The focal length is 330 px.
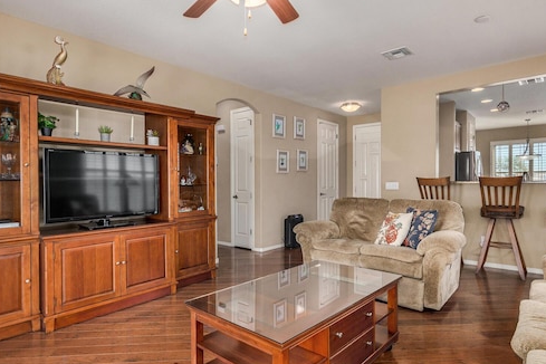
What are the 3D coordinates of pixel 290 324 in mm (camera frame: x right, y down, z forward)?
(81, 672, 1573)

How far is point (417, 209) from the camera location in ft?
11.4

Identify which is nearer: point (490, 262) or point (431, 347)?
point (431, 347)

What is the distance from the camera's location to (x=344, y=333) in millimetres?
1785

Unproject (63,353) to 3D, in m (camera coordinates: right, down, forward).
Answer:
(-1.41, 1.15, 2.17)

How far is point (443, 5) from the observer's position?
108 inches

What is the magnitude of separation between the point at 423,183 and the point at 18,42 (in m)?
4.66

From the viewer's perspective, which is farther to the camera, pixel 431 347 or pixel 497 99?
pixel 497 99

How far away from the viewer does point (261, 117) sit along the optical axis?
5299 mm

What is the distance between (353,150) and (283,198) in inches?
93.9

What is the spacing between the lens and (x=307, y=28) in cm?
310

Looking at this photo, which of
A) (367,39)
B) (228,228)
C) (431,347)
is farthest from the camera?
(228,228)

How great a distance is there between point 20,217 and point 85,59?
168cm

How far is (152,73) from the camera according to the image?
11.4 ft

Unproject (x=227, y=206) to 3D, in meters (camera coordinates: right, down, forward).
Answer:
(-0.82, 0.42, 5.84)

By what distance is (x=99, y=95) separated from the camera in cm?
280

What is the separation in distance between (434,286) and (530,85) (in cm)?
306

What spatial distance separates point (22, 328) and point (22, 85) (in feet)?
5.97

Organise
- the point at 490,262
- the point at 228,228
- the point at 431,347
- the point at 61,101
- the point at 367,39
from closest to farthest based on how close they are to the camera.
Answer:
the point at 431,347
the point at 61,101
the point at 367,39
the point at 490,262
the point at 228,228

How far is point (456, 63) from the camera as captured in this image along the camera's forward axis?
4140 mm

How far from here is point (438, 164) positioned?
4.78 metres

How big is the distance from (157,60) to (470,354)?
13.1 feet

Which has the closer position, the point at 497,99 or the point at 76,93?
the point at 76,93
